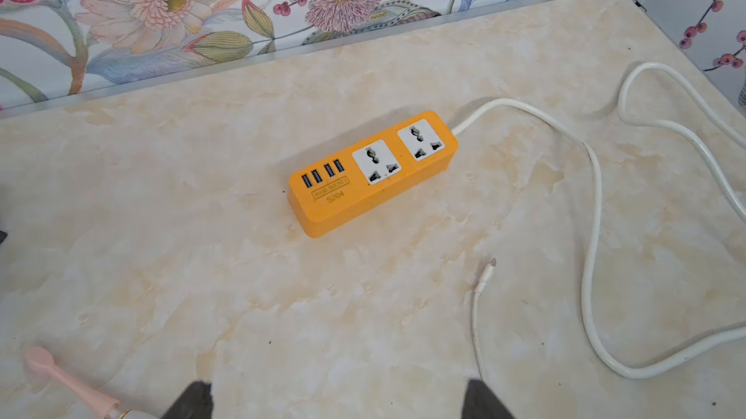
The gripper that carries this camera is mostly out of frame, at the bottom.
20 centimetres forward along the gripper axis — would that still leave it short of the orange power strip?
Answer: Yes
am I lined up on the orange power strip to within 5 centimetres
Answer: No
